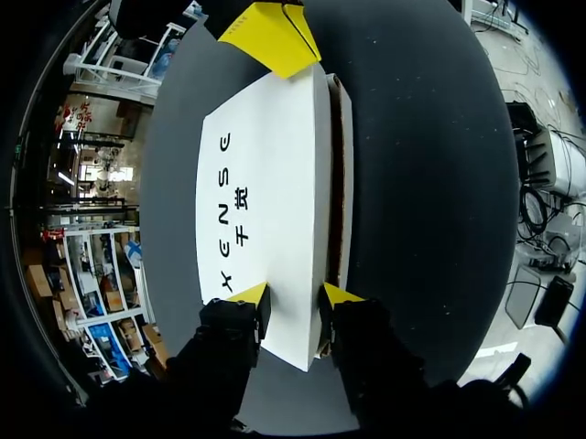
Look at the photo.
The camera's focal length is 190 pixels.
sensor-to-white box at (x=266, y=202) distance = 10.7cm
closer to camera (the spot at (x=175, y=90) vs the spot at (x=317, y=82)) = the spot at (x=317, y=82)
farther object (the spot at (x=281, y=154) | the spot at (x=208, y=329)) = the spot at (x=281, y=154)
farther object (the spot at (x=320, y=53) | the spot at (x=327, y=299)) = the spot at (x=320, y=53)
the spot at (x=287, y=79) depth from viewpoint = 9.4cm
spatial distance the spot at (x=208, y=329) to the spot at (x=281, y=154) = 9.1cm
